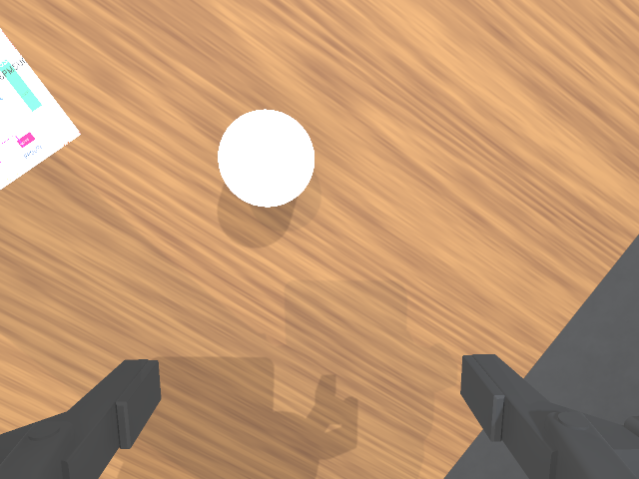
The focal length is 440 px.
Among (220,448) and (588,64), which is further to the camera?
(220,448)

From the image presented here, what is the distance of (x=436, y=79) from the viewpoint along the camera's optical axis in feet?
0.773

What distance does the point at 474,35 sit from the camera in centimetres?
23.2

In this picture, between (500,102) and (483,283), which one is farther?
(483,283)

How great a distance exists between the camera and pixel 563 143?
248 millimetres

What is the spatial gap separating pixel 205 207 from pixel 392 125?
113 millimetres

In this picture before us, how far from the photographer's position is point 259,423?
27.2 cm

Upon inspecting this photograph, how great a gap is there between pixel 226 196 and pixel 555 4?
0.204m

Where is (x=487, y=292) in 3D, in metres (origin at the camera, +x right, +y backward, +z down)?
(0.102, -0.264, 0.032)

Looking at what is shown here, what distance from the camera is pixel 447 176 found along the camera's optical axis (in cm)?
24.7

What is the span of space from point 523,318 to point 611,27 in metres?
0.170

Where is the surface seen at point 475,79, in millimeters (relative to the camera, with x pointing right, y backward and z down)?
(85, -237, -87)

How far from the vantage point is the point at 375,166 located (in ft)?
0.798

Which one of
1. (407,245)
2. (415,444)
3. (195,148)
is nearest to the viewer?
(195,148)

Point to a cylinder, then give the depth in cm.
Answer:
(266, 158), 18.1 cm

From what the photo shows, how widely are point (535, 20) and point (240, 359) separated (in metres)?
0.251

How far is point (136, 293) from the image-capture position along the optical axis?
0.816 feet

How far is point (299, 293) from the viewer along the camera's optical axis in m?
0.256
